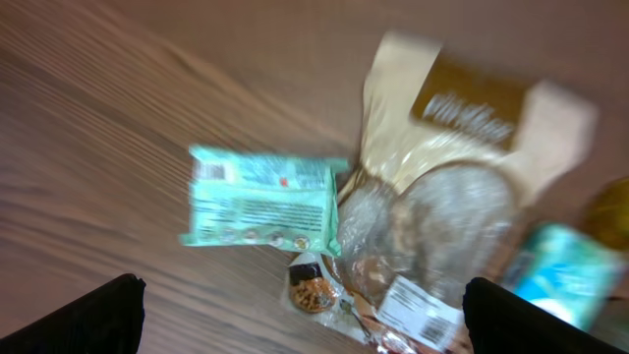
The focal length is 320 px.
Q1. Quick check: fingertips to the mint-green packet at (262, 196), along the approach axis, how far? No need to be exact.
A1. 137mm

Q2. How far must I translate sideways so my jaws align with the mint-green packet at (262, 196)? No need to be exact.
A2. Left by 37mm

